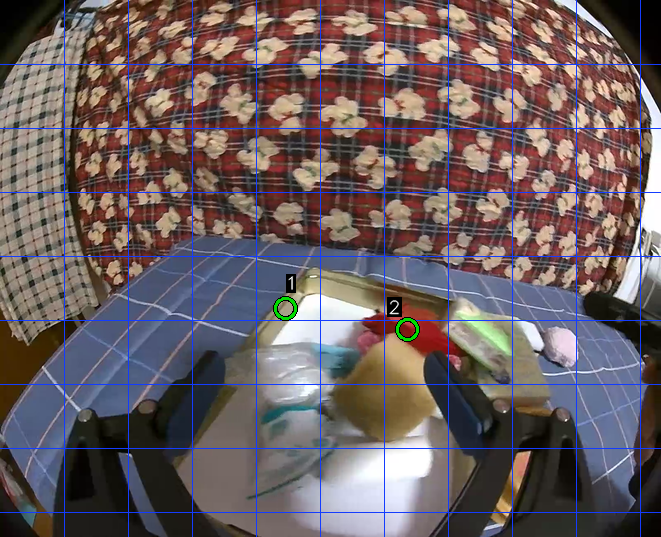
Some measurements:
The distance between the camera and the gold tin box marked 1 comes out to 11 inches.
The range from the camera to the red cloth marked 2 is 7 inches.
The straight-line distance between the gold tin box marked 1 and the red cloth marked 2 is 5 inches.
